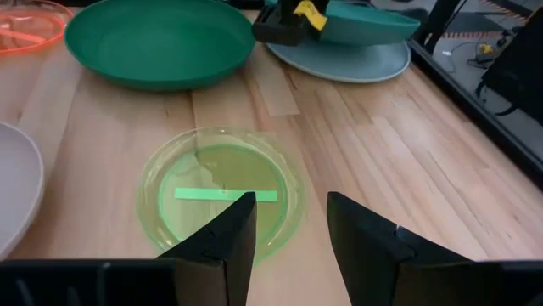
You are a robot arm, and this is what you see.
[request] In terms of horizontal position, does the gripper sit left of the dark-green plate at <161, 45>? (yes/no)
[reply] no
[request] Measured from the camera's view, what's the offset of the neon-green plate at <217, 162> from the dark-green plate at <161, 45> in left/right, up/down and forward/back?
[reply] right: 10.7 centimetres, down: 17.1 centimetres, back: 12.0 centimetres
